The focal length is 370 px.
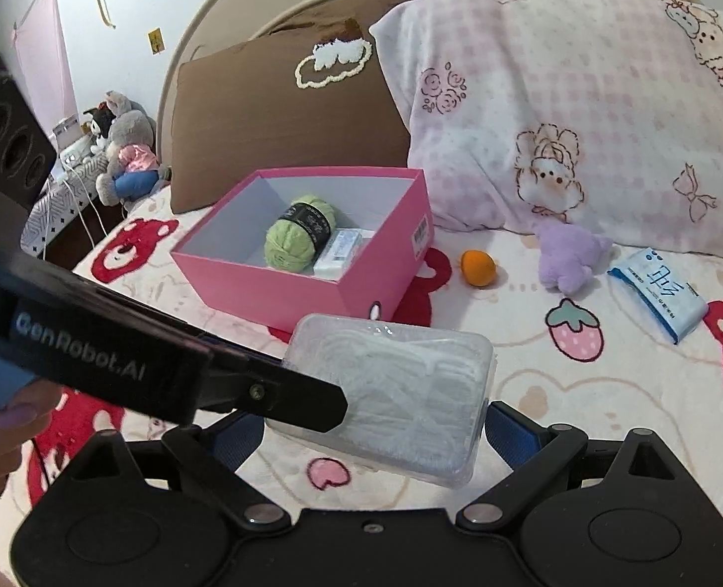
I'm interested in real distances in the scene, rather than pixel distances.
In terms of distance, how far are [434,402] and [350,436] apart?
0.03 m

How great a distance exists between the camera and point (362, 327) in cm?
15.4

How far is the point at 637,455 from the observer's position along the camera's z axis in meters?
0.06

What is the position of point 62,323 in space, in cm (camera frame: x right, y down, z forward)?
(-6.4, 0.5, 6.0)

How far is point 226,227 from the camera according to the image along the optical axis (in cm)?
53.4

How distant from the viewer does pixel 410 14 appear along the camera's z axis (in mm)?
433

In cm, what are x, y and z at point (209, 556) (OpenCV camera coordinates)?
(-2.3, 3.8, 4.1)

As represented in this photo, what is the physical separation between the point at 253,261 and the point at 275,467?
0.35 metres

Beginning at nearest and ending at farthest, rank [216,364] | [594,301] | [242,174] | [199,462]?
[199,462], [216,364], [594,301], [242,174]

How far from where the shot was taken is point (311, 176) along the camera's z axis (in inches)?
20.43

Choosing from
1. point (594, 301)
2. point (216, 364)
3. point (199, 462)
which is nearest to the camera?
point (199, 462)

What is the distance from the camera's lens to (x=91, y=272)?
0.69 meters

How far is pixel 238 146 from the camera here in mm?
668

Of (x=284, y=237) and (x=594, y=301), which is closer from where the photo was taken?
(x=594, y=301)

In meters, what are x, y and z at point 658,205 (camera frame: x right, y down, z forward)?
(0.379, -0.124, 0.355)

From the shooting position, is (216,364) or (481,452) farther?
(481,452)

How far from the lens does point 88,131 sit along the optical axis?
119.7 centimetres

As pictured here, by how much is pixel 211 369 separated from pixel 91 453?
0.134 ft

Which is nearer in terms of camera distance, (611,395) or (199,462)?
(199,462)

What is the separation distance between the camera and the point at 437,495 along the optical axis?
0.862 ft

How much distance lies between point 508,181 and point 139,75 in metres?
1.30

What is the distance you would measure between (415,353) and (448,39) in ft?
1.57

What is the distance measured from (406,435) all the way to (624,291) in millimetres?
383
